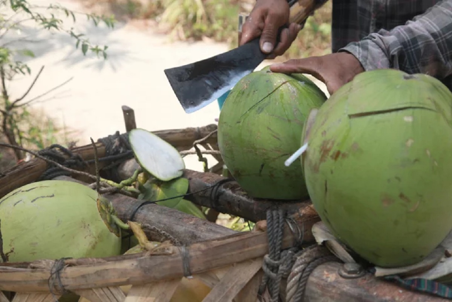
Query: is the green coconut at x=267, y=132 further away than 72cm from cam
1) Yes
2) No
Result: 1
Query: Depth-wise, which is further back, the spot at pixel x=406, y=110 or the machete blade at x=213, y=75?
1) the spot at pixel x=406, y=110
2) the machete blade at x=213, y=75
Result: 2
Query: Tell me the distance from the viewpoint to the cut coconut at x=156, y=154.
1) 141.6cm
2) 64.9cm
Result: 1
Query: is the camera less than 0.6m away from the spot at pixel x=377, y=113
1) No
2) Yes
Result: 1
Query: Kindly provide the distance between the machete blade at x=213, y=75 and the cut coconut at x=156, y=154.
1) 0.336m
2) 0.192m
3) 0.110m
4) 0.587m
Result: 2
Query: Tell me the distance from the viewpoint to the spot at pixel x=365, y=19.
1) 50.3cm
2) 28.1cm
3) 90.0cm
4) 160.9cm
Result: 4
